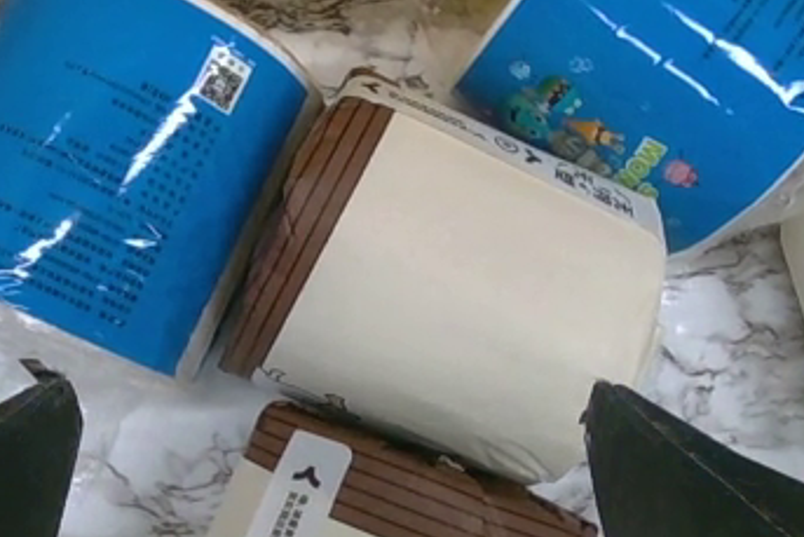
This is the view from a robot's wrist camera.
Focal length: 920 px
What depth would a depth sensor at the camera report for the roll at pixel x=446, y=287?
(A) 25.1 centimetres
(B) 17.0 centimetres
A
Do you know how wide the roll at pixel x=446, y=287 is?
(A) 11.0 centimetres
(B) 5.1 centimetres
(C) 23.8 centimetres
(D) 51.2 centimetres
A
